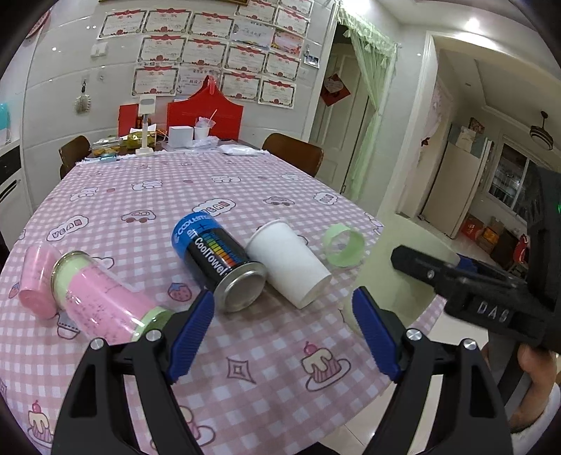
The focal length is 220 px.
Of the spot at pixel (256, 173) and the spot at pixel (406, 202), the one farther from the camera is the spot at pixel (406, 202).
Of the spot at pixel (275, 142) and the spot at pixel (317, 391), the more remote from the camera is the spot at pixel (275, 142).
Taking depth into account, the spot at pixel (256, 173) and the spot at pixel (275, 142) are 55 cm apart.
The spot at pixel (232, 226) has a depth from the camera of 36 cm.
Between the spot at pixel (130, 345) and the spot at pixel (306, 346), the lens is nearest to the spot at pixel (130, 345).
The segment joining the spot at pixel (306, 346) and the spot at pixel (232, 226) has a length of 23 cm.
